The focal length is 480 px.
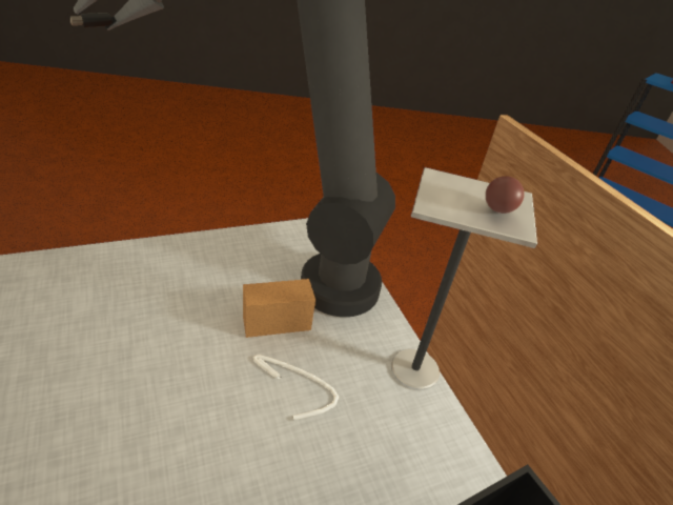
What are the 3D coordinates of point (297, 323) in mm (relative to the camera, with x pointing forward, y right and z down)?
(741, -61, 110)

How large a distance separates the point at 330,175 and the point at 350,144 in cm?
5.5

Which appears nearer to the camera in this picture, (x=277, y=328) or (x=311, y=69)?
(x=311, y=69)

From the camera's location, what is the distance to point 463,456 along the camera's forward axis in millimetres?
626

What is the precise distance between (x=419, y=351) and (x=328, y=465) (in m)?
0.202

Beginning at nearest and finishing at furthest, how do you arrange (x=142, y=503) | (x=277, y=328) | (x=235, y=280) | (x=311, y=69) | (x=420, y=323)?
(x=142, y=503) → (x=311, y=69) → (x=277, y=328) → (x=235, y=280) → (x=420, y=323)

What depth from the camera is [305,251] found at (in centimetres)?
91.2

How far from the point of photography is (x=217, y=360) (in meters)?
0.695

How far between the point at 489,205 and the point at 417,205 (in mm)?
77

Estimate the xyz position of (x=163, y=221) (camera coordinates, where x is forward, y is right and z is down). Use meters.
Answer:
(2.132, -0.771, -0.138)

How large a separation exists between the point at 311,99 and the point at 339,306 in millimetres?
323

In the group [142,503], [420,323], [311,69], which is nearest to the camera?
[142,503]

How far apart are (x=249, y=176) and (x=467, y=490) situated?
2.142 m

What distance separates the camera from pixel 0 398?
60.9 centimetres

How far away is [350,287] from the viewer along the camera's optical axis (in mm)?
787

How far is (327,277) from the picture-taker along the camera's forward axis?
78.5 centimetres

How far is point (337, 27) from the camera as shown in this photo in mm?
559

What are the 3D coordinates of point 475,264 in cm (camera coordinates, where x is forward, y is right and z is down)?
(117.9, 34.3, 3.0)

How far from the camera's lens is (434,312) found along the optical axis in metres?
0.638

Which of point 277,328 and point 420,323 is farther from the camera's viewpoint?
point 420,323

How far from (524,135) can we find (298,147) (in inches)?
78.59

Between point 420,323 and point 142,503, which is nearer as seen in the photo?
point 142,503

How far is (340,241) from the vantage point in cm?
70.7
